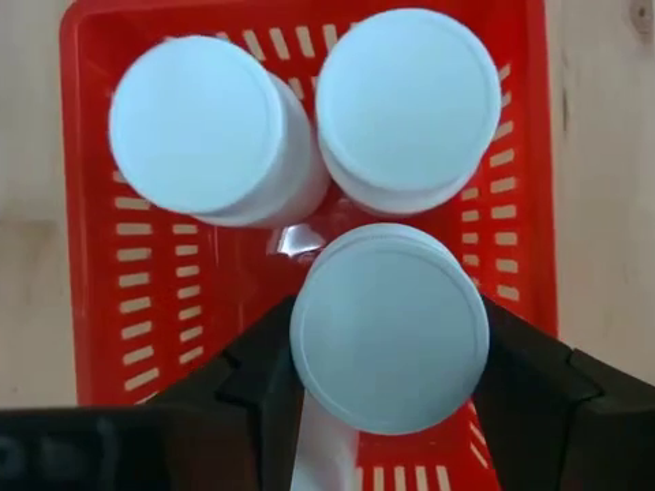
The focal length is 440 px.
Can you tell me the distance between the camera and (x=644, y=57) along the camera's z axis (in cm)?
14.5

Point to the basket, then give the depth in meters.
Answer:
(521, 205), 0.106 meters

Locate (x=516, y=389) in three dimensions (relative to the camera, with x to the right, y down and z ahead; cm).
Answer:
(3.3, 2.5, 7.6)

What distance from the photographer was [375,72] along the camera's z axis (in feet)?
0.277

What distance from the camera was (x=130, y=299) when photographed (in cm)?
12.3

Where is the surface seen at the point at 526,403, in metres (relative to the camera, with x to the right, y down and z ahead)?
(0.033, 0.026, 0.073)

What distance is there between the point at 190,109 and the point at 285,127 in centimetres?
1.9

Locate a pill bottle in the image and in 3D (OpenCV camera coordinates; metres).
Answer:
(390, 329), at (0.012, 0.015, 0.082)

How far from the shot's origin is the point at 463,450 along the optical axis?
0.497ft

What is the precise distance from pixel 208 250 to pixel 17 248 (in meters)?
0.078

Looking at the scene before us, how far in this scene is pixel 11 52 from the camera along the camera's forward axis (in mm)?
172

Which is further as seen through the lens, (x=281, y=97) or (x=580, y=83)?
(x=580, y=83)

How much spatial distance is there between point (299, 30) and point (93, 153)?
0.198 ft

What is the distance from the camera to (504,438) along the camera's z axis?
8.1 centimetres

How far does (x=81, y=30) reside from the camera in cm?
10.7

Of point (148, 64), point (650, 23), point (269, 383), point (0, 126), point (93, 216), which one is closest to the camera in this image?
point (269, 383)

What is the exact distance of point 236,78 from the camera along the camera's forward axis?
0.088 meters

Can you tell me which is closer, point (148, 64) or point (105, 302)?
point (148, 64)

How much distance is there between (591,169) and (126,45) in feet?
0.489
